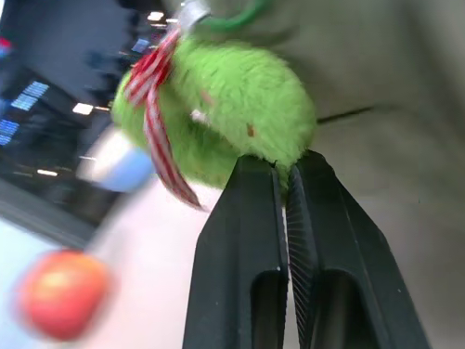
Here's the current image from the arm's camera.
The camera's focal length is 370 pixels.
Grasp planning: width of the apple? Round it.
Close to 8 centimetres.
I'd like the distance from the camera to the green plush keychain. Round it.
The camera is 9 centimetres from the green plush keychain.
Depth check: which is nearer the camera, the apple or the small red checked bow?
I'd say the small red checked bow.
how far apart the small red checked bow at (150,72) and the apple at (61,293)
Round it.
Close to 34 centimetres.
